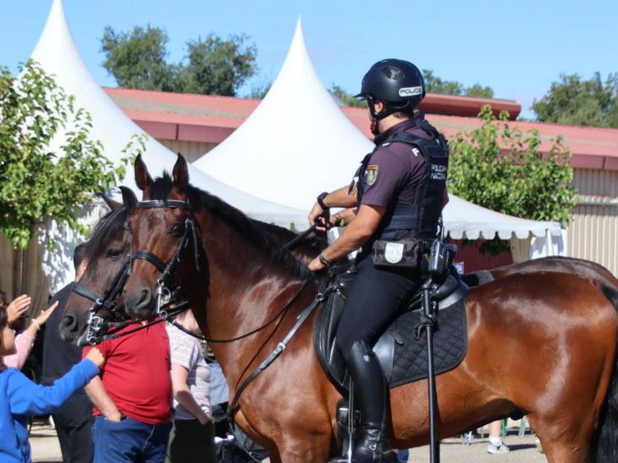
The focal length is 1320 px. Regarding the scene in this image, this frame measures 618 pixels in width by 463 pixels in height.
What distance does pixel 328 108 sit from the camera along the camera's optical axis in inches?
804

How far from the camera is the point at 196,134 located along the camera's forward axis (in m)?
24.3

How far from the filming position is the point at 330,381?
22.1 ft

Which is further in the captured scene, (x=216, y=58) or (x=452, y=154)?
(x=216, y=58)

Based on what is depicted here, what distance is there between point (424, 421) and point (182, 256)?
59.1 inches

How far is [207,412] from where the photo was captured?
8.68 m

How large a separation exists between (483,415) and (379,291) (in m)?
0.91

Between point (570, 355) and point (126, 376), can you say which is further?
point (126, 376)

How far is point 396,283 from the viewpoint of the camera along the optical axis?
6.69 m

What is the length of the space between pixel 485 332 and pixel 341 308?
2.46 ft

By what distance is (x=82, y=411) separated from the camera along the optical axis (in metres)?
9.28

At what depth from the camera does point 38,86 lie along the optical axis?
1712cm

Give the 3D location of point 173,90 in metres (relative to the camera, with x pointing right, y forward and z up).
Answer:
(-7.39, 72.28, 7.69)

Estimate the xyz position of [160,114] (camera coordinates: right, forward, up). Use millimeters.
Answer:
(-2925, 25977, 2304)

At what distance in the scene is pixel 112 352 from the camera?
27.9 ft

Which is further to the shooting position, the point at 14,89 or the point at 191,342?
the point at 14,89

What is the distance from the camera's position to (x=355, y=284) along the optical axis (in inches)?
266

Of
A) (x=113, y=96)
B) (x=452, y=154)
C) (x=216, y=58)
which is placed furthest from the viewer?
(x=216, y=58)

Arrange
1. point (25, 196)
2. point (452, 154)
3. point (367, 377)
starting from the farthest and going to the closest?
point (452, 154), point (25, 196), point (367, 377)

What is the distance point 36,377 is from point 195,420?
26.0ft

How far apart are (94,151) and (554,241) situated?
275 inches

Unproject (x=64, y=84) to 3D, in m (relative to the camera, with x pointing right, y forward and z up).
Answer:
(-3.43, 18.48, 2.06)

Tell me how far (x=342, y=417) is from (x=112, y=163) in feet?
38.4
